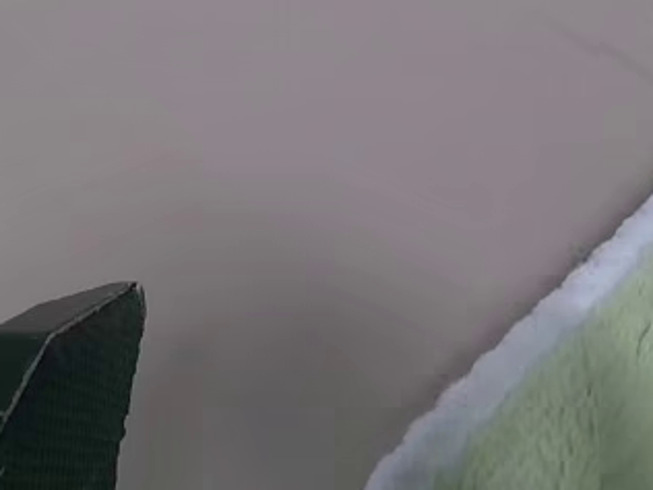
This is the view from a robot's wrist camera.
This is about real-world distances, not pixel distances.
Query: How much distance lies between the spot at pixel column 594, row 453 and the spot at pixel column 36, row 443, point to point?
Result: 7.5 cm
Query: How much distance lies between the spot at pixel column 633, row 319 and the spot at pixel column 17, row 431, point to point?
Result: 9.3 cm
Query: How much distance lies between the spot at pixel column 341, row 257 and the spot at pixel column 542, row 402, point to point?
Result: 4.3 cm
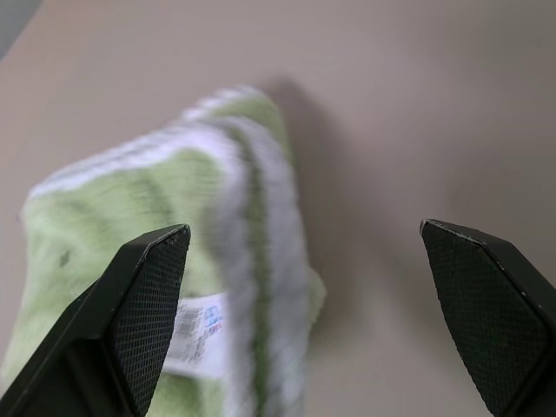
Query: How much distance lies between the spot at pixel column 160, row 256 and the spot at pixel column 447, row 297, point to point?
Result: 7.2 cm
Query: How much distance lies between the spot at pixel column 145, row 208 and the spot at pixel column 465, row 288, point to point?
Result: 10.5 cm
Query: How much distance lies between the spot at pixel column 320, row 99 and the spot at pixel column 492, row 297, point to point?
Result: 11.1 cm
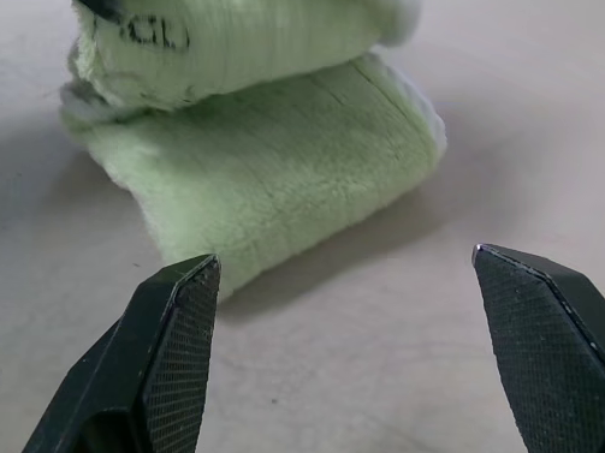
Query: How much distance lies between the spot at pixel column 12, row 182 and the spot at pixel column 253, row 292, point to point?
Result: 12.7 cm
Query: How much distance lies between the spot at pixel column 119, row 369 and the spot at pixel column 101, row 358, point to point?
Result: 0.4 cm
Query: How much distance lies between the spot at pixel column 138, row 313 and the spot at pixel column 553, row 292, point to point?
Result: 6.4 cm
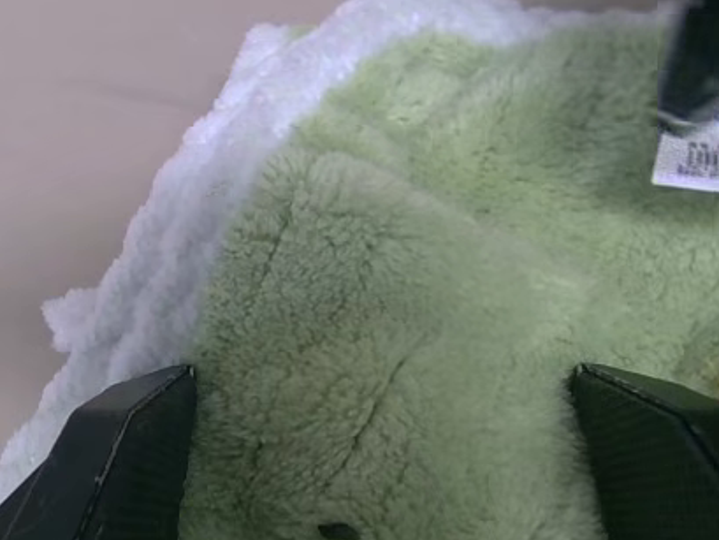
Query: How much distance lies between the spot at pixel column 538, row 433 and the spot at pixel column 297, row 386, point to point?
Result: 3.4 cm
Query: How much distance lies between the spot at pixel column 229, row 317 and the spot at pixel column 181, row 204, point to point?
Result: 2.1 cm
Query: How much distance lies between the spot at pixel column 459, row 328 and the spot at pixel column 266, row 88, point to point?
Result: 5.1 cm
